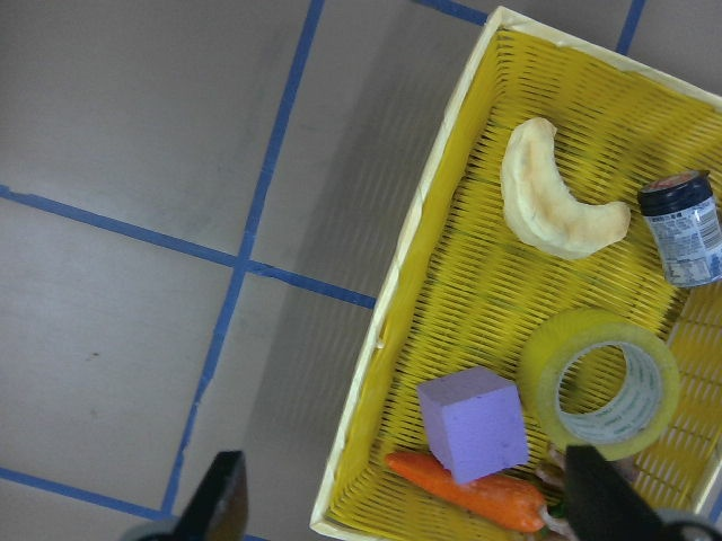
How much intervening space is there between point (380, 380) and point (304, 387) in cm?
7.4

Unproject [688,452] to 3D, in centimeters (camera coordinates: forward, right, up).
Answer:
(41.0, 25.7, -14.2)

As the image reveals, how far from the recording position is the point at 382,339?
0.372 meters

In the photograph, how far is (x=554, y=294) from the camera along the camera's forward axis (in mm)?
433

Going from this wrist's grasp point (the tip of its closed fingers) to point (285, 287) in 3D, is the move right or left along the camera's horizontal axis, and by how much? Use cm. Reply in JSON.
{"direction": "left", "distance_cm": 7.5}

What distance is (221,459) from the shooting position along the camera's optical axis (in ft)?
0.456

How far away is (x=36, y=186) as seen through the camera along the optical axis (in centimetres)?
40.8

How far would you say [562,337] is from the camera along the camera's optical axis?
394 millimetres

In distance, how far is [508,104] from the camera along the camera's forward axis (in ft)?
1.317

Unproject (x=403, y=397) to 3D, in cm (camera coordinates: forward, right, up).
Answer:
(43.3, 3.4, -10.3)

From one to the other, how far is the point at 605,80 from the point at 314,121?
211mm

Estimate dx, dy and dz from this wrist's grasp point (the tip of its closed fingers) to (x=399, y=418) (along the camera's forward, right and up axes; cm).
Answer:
(27.5, 1.9, -6.4)

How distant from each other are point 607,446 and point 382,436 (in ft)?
0.570

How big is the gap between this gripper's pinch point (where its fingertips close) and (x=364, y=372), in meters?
0.205

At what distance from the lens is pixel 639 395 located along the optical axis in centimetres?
41.6

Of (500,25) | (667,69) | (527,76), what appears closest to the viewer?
(500,25)

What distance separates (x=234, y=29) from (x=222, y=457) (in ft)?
1.143

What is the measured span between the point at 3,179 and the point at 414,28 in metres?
0.339

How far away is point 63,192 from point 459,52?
1.071 feet

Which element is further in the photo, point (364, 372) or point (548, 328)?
point (548, 328)

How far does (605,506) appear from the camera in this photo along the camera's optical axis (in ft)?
0.399

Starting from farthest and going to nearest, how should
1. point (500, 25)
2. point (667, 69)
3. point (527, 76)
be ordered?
1. point (667, 69)
2. point (527, 76)
3. point (500, 25)

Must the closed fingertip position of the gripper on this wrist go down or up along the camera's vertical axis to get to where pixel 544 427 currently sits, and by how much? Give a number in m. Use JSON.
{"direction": "down", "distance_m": 0.060}

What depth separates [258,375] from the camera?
43.9 centimetres

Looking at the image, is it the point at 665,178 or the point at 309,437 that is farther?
the point at 309,437

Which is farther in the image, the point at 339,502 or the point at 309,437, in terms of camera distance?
the point at 309,437

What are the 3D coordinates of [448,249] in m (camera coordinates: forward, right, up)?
(0.419, 0.069, 0.018)
